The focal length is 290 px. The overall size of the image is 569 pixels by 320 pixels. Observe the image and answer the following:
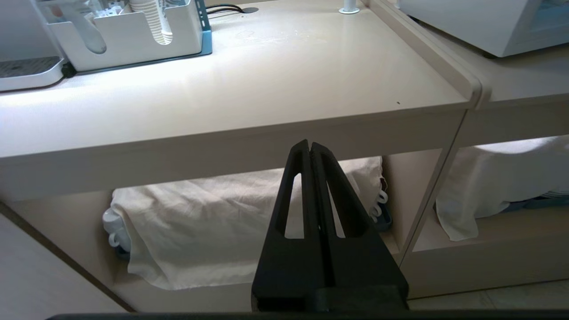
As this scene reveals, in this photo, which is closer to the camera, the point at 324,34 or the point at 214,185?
the point at 324,34

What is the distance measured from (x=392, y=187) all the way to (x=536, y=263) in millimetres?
617

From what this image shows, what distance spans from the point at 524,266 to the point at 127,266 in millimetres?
1261

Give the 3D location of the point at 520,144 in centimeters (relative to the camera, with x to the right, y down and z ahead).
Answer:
(59.9, -4.8, 73.1)

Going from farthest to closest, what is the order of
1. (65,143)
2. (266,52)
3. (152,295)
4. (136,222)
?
(152,295) → (136,222) → (266,52) → (65,143)

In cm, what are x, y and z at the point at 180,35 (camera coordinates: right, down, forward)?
(-22.2, -27.5, 61.8)

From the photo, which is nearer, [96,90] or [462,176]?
[96,90]

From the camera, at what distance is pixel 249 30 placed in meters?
0.746

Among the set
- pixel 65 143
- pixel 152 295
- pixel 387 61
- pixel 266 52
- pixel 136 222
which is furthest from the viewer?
pixel 152 295

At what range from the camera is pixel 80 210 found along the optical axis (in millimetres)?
703

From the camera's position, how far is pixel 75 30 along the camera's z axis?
577 millimetres

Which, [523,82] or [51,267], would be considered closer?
[523,82]

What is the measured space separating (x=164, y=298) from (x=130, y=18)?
0.738 meters

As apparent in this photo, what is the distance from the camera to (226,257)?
80.6cm

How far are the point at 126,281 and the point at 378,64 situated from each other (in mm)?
841

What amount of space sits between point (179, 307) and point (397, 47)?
0.924 m

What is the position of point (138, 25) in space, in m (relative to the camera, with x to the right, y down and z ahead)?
(-0.300, -0.284, 0.590)

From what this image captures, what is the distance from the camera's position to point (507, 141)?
0.527 meters

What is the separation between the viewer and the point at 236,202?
759 mm

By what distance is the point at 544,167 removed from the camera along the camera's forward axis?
754 millimetres

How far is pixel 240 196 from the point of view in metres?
0.762

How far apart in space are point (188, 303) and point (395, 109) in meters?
0.817

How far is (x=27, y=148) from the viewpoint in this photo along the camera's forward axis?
0.443 meters
